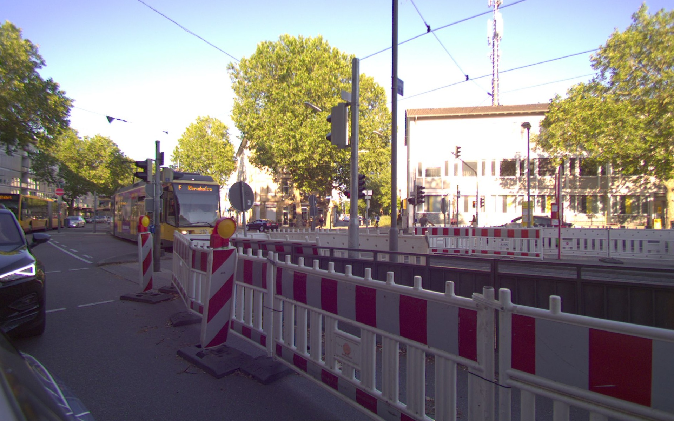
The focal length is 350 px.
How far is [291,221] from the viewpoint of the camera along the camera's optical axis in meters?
52.8

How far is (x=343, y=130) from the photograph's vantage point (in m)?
4.92

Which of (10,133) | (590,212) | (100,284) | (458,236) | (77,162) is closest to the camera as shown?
(100,284)

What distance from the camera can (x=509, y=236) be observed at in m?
11.1

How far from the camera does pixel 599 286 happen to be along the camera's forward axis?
7589 millimetres

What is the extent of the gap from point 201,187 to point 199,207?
4.84 feet

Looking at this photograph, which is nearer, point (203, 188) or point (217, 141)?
point (203, 188)

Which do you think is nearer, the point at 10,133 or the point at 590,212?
the point at 590,212

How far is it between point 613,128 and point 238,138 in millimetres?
32628

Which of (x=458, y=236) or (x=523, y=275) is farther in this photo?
(x=458, y=236)

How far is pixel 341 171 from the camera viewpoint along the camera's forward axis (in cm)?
4484

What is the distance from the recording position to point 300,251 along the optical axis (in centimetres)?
526

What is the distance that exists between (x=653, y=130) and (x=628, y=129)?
5701 millimetres

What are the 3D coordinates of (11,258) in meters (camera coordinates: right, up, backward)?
(-3.55, -0.53, -3.88)

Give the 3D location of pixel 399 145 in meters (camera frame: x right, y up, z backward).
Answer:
(0.88, 0.81, -4.57)

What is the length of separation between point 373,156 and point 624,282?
125 feet

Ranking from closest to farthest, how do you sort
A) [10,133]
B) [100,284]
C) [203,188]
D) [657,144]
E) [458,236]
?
[100,284] < [458,236] < [203,188] < [657,144] < [10,133]

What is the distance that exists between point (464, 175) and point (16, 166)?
72.6 meters

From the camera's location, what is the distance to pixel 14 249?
13.8 ft

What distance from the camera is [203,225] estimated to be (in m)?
15.0

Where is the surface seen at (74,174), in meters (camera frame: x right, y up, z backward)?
(-44.30, 5.83, -60.24)

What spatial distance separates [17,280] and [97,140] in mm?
74442

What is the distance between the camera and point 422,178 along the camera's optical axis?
3799cm
